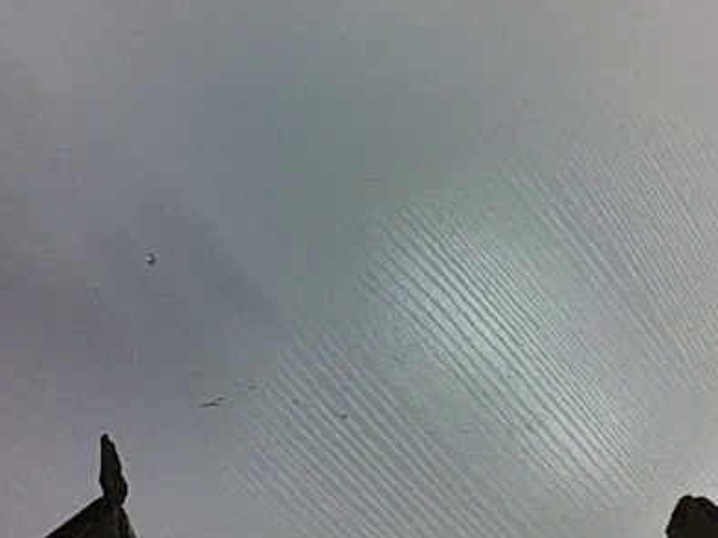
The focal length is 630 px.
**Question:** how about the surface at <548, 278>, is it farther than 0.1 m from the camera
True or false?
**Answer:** True

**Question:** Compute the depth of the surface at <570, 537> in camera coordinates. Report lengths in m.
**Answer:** 0.280 m

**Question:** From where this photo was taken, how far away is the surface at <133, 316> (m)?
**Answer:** 0.238 m

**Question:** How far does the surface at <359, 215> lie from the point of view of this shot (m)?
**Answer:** 0.250 m

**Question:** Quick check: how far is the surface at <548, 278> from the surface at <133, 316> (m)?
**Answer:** 0.176 m

